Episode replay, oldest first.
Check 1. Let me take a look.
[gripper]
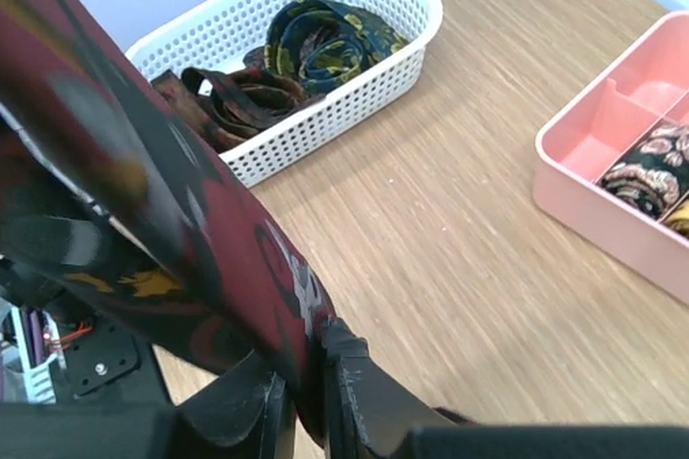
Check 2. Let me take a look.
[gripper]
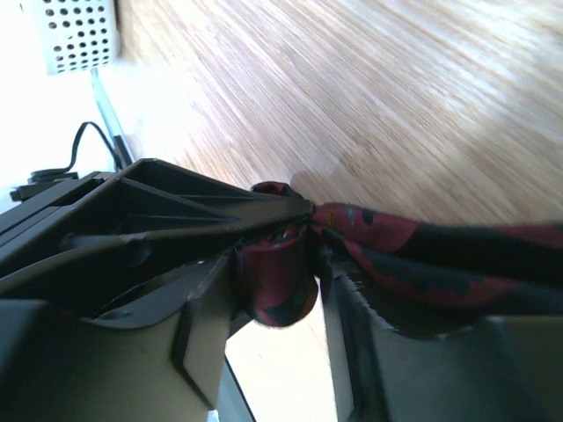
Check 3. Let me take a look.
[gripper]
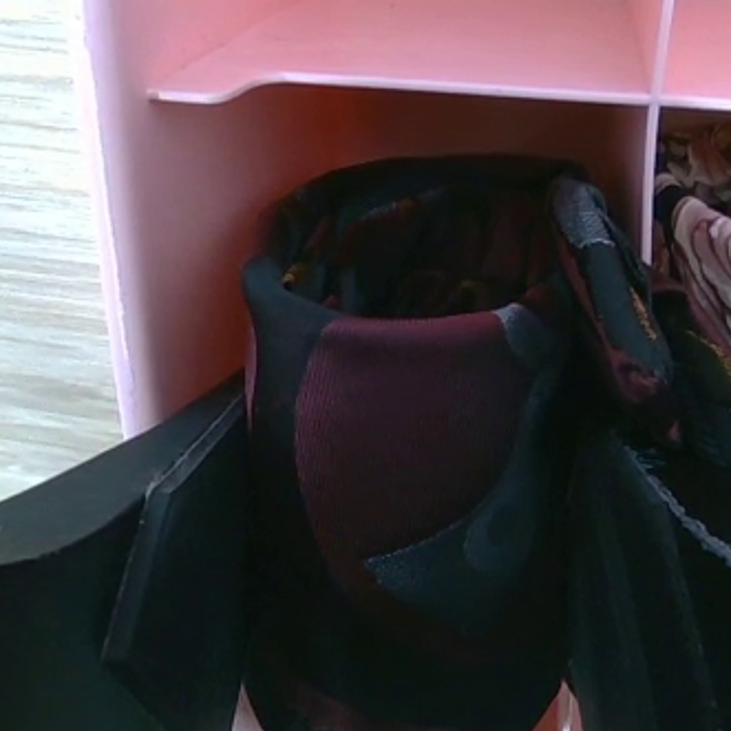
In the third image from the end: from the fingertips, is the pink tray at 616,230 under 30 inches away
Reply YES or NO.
YES
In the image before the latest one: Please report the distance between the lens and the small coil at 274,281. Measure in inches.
The distance between the lens and the small coil at 274,281 is 5.1 inches.
